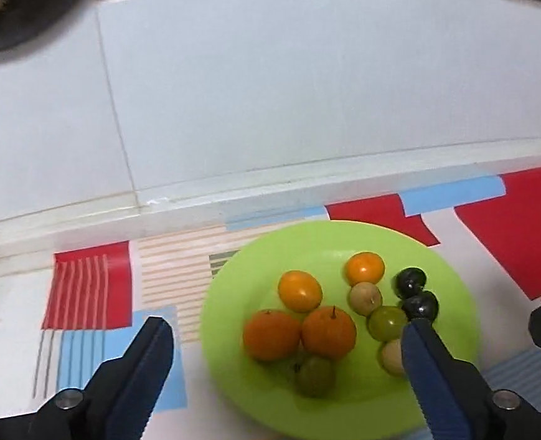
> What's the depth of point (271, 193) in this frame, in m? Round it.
Roughly 0.38 metres.
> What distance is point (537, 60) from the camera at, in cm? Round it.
Somewhere near 36 centimetres.
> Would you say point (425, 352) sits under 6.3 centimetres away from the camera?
No
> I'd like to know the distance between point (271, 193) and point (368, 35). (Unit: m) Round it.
Around 0.18 metres, point to point.
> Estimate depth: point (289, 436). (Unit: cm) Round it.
The camera is 22 centimetres from point (289, 436).
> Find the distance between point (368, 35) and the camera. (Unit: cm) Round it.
32 centimetres from the camera.
